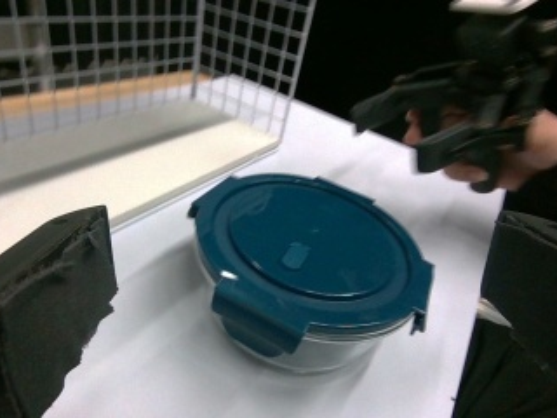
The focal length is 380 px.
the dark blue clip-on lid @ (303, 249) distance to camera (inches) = 8.7
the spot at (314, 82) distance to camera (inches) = 32.9
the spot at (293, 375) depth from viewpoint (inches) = 9.1
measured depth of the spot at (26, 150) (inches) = 13.3
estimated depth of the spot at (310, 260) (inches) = 8.5
